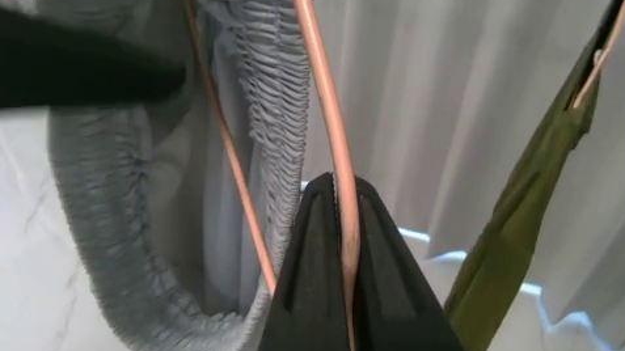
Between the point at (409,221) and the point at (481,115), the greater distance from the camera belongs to the point at (409,221).
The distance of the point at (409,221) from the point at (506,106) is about 1.9 feet.
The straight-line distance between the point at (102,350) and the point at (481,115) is 4.1 feet.
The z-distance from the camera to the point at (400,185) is 4.9 feet.
